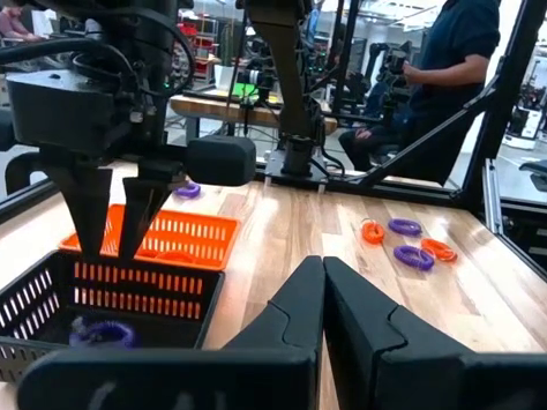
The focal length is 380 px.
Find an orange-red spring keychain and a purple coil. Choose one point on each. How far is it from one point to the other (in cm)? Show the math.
Orange-red spring keychain: pixel (437, 248), depth ≈ 56.9 cm
Purple coil: pixel (407, 253), depth ≈ 54.4 cm
Gap in the image plane ≈ 5.4 cm
Depth gap = 56.9 - 54.4 = 2.5 cm
Total distance = sqrt(gap in the image plane^2 + depth gap^2) = sqrt(5.4^2 + 2.5^2) = 6.0 cm
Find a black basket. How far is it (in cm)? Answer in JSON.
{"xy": [154, 296], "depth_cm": 34.6}
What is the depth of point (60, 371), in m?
0.034
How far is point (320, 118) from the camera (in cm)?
73.9
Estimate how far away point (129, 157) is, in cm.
26.2
